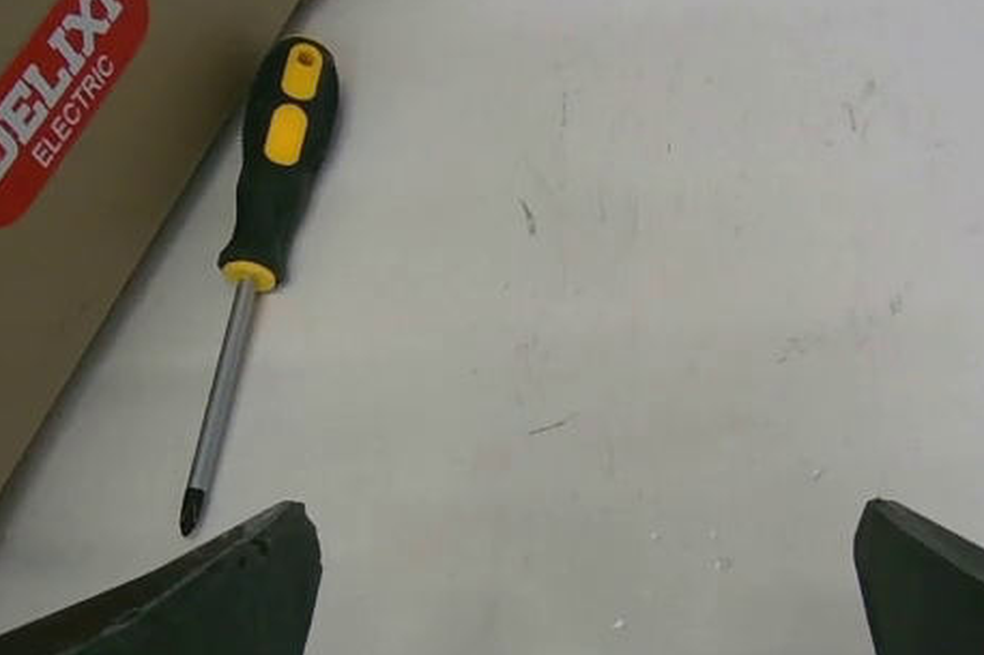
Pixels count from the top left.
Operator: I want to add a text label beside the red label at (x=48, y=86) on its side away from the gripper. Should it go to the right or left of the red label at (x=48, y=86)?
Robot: left
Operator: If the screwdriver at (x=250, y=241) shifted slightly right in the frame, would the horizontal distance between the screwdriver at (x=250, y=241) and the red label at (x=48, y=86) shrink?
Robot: no
